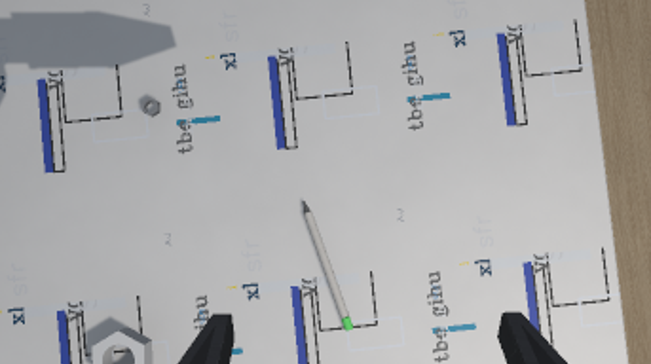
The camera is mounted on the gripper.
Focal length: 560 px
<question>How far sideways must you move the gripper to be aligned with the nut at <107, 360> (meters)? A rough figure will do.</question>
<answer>left by 0.18</answer>
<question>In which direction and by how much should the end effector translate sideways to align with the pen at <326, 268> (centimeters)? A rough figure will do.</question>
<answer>left by 1</answer>
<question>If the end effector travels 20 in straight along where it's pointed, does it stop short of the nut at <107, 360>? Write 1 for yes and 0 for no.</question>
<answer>0</answer>
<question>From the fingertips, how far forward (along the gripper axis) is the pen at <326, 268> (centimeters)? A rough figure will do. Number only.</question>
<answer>23</answer>
